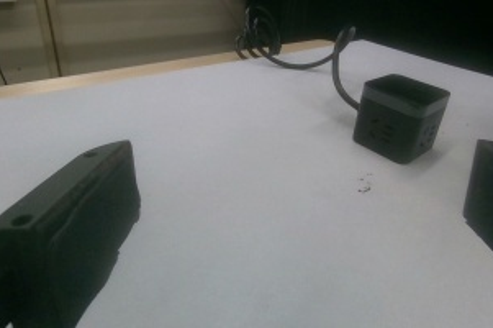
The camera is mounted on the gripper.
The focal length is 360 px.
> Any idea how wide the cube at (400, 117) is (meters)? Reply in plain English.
To fit around the cube at (400, 117), the fingers should spread 0.071 meters.
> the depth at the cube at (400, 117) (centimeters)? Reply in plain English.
The cube at (400, 117) has a depth from the camera of 29.3 centimeters.
